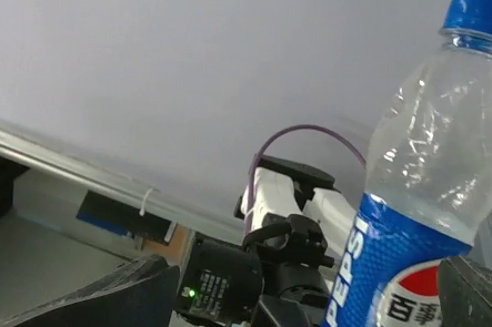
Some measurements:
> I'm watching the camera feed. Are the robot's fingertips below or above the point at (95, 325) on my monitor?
Above
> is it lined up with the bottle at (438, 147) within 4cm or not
No
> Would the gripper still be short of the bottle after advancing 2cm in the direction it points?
Yes
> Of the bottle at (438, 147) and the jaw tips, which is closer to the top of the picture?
The bottle at (438, 147)
